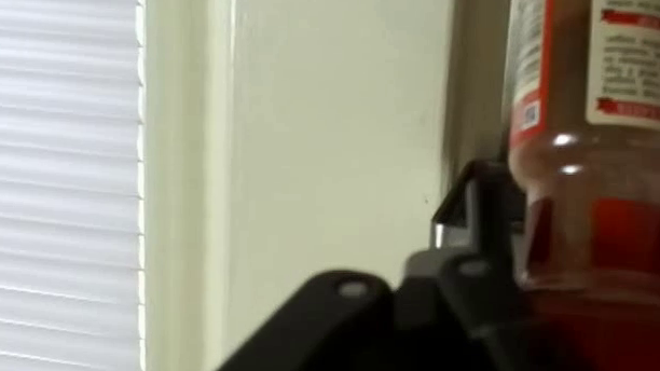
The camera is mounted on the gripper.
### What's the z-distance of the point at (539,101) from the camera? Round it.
Approximately 0.16 metres.

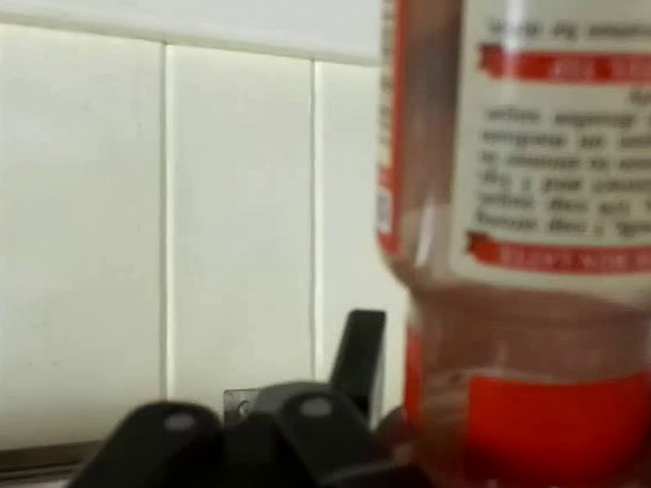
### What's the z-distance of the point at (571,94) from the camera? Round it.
Approximately 0.10 metres.

